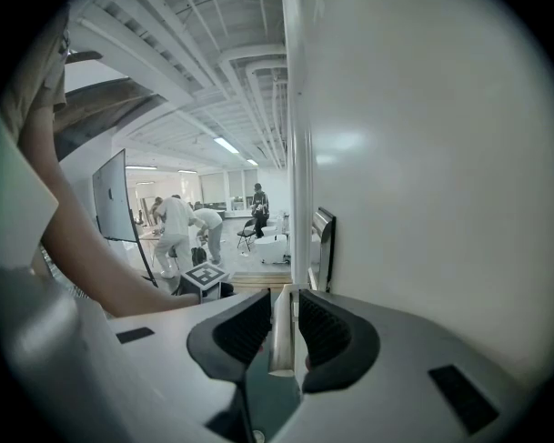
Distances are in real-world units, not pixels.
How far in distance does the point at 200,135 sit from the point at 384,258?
11.289 ft

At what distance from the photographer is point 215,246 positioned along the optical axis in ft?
8.344

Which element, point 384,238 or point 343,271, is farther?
point 343,271

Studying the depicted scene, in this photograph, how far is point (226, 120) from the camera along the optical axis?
2128 millimetres

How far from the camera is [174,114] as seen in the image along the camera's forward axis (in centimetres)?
132.4

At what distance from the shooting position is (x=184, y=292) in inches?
7.68

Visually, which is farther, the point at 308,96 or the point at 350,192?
the point at 308,96

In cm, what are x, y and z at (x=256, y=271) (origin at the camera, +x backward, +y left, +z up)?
(-243.9, 37.2, -92.3)

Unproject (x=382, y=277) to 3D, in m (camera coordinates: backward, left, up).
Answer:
(-0.062, -0.059, -0.032)

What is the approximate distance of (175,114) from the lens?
1337 millimetres

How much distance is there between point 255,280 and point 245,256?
1109 millimetres

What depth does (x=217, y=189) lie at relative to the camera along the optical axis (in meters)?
4.118

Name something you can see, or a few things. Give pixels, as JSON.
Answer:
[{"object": "door handle", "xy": [281, 338]}]

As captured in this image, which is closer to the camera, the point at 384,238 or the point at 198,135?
the point at 384,238

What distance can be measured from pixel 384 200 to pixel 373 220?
0.61 inches

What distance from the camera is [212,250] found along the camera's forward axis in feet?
8.366

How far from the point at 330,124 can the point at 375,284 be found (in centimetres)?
15.8

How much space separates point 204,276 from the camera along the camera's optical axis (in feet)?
0.683
